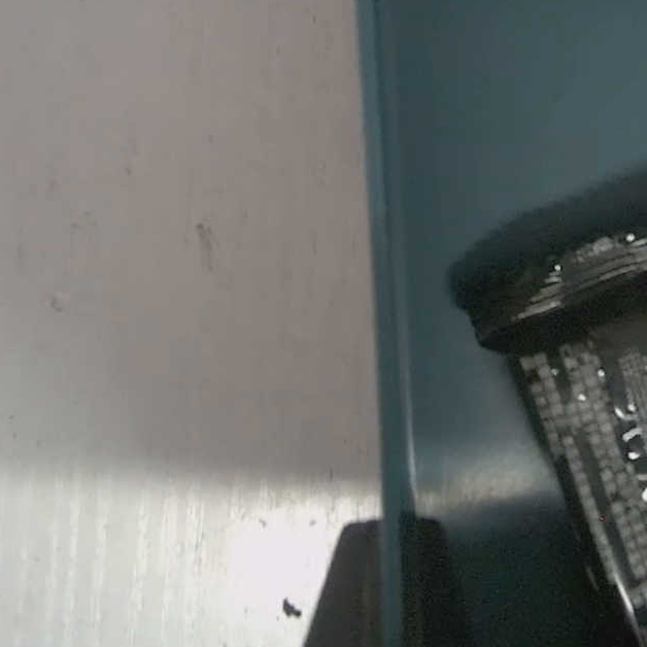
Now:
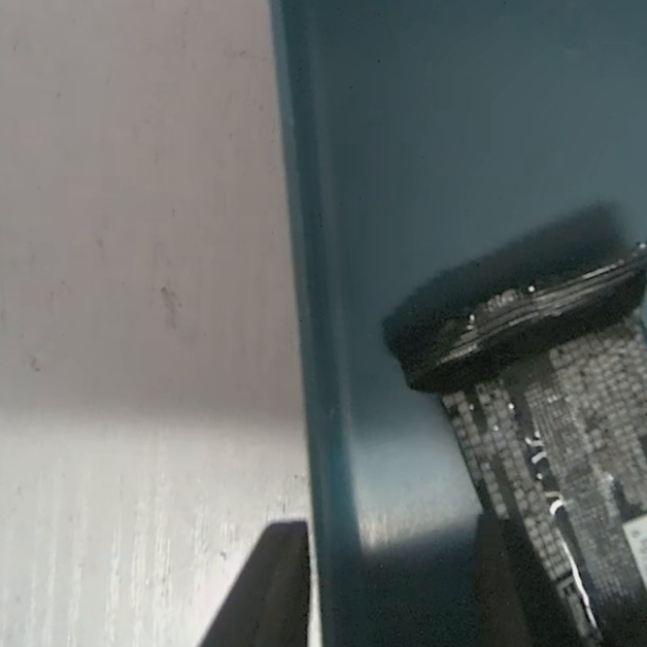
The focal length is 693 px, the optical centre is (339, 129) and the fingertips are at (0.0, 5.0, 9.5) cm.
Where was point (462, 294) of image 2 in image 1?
[545, 240]
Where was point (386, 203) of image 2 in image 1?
[459, 134]
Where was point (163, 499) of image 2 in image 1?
[196, 458]
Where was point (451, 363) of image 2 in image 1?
[530, 320]
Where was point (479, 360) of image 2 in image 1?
[564, 318]
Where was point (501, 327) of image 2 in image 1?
[591, 280]
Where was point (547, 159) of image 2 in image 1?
out of view
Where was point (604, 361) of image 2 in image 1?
out of view
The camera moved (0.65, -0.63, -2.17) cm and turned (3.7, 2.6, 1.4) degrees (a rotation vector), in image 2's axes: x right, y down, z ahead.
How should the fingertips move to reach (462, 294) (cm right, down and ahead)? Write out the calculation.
Match in image 1: (545, 240)
Lens distortion: small
Without the rotation = (545, 240) rotated by (-3.7, -2.6, -1.4) degrees = (517, 280)
Disparity in x = 517 − 462 = 55 px
Pixels from centre = 517 − 339 = 178 px
Depth = (focal length × move right − pixels from centre × move ahead) ÷ disparity = (693 × 0.65 − 178 × (-2.17)) ÷ 55 = (450.45 − (-386.26)) ÷ 55 = 836.71 ÷ 55 = 15.2 cm
Right of the camera ≈ 2.7 cm
Down from the camera ≈ 3.4 cm
Offset = (right, down, depth) − fingertips = (2.7, 3.4, 15.2) − (0.0, 5.0, 9.5) = (2.7, -1.6, 5.7) cm
Would the fingertips close on that exact spot? no
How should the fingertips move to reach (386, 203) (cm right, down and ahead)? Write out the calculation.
Match in image 1: (459, 134)
Lens distortion: small
Without the rotation = (459, 134) rotated by (-3.7, -2.6, -1.4) degrees = (428, 176)
Disparity in x = 428 − 386 = 42 px
Pixels from centre = 428 − 339 = 89 px
Depth = (focal length × move right − pixels from centre × move ahead) ÷ disparity = (693 × 0.65 − 89 × (-2.17)) ÷ 42 = (450.45 − (-193.13)) ÷ 42 = 643.58 ÷ 42 = 15.3 cm
Right of the camera = (x − centre x) × depth ÷ focal length = (386 − 339) × 15.3 ÷ 693 = 1.0 cm
Down from the camera = (y − centre y) × depth ÷ focal length = (203 − 129) × 15.3 ÷ 693 = 1.6 cm
Offset = (right, down, depth) − fingertips = (1.0, 1.6, 15.3) − (0.0, 5.0, 9.5) = (1.0, -3.4, 5.8) cm
Would the fingertips close on that exact spot? no
